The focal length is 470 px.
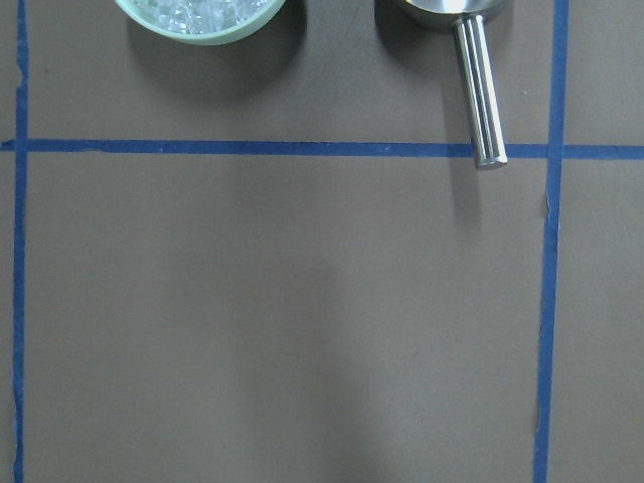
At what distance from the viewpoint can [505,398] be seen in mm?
338

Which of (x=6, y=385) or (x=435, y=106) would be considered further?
(x=6, y=385)

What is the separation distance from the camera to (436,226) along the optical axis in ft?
1.107

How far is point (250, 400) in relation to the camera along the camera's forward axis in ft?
1.157

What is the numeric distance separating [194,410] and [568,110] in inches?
13.83

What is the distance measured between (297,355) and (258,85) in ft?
0.668

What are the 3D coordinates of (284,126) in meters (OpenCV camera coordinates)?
(-0.029, -0.084, 0.344)

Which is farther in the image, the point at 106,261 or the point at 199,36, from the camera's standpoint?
the point at 106,261

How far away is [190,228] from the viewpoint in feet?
1.154

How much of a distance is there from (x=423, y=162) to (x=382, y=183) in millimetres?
33

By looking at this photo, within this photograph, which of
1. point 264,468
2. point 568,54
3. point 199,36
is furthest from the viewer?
point 264,468

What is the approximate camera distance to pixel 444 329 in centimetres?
33.9

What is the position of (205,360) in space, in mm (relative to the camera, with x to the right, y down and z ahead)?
(-89, 92, 354)

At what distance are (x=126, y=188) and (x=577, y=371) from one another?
0.359 metres

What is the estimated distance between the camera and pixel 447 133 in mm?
335

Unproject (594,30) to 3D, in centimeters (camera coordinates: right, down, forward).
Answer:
(19.0, -14.7, 32.4)

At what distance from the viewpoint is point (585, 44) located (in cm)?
32.5

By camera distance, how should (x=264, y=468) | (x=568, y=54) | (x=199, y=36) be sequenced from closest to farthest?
(x=199, y=36)
(x=568, y=54)
(x=264, y=468)

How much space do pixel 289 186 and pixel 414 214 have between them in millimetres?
94

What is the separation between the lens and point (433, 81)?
1.096 ft

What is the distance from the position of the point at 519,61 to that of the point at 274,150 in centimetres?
18.6

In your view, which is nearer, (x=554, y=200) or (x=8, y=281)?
(x=554, y=200)

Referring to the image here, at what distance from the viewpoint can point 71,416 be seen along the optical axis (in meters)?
0.364
